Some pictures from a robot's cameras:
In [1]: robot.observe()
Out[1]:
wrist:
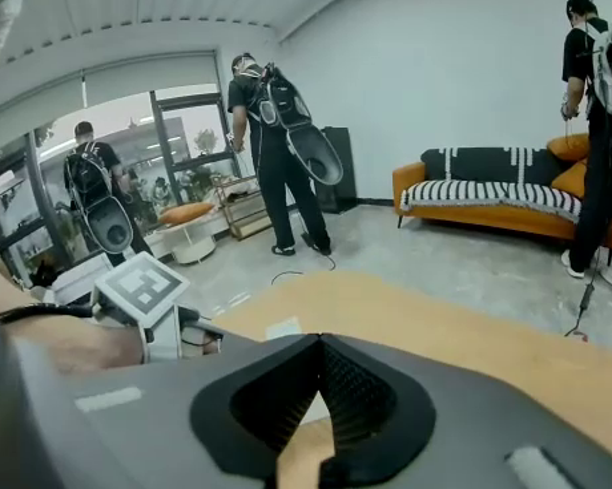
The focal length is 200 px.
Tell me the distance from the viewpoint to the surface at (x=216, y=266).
The distance between the lens and the surface at (x=216, y=266) is 5.8 ft.
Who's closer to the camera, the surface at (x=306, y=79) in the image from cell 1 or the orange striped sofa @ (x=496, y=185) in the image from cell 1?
Out of the surface at (x=306, y=79) in the image from cell 1 and the orange striped sofa @ (x=496, y=185) in the image from cell 1, closest to the camera is the orange striped sofa @ (x=496, y=185) in the image from cell 1.
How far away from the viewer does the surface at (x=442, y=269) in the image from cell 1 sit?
Relative to the camera, the surface at (x=442, y=269) in the image from cell 1 sits at a depth of 3.3 ft.
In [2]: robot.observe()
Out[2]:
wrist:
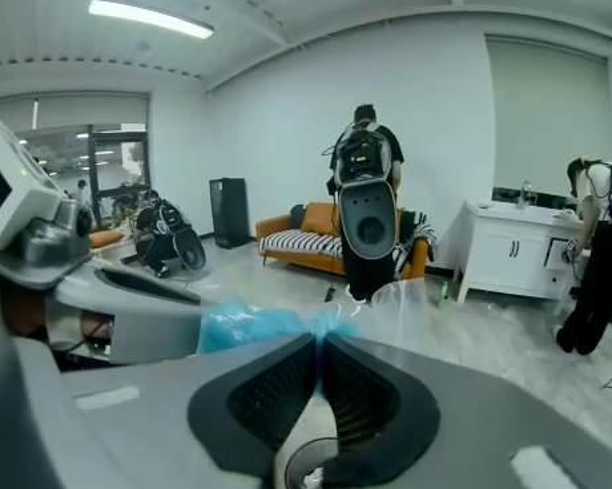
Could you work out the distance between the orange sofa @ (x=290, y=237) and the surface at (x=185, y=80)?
The distance separating the orange sofa @ (x=290, y=237) and the surface at (x=185, y=80) is roughly 10.2 ft.
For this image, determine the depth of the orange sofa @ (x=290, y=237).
The distance from the camera to the orange sofa @ (x=290, y=237) is 6.6 ft.
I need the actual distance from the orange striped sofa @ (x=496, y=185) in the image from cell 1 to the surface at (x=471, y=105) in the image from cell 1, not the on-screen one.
Measured in 3D, the distance from the orange striped sofa @ (x=496, y=185) in the image from cell 1 to the surface at (x=471, y=105) in the image from cell 1 is 2.5 ft.
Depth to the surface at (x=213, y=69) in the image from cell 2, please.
The surface at (x=213, y=69) in the image from cell 2 has a depth from the camera of 7.7 ft.
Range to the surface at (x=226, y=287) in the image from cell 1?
Seen from the camera, the surface at (x=226, y=287) in the image from cell 1 lies at a depth of 4.6 ft.
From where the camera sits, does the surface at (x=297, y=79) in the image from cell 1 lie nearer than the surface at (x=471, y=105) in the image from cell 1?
No.
